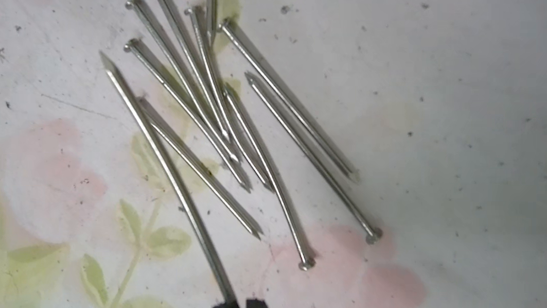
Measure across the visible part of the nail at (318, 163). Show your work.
Actual size ≈ 7.4 cm
Edge pixels: (253, 76), (377, 240)
Size in pixels = √((377 - 253)² + (240 - 76)²) = 206 px
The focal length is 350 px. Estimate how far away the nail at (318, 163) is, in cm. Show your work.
Distance from the camera = focal length × actual size / size in pixels = 350 × 7.4 / 206 = 12.6 cm
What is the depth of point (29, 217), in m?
0.181
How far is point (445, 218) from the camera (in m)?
0.123
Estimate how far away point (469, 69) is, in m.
0.113
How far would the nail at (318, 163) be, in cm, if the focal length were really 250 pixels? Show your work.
Distance from the camera = focal length × actual size / size in pixels = 250 × 7.4 / 206 = 9.0 cm
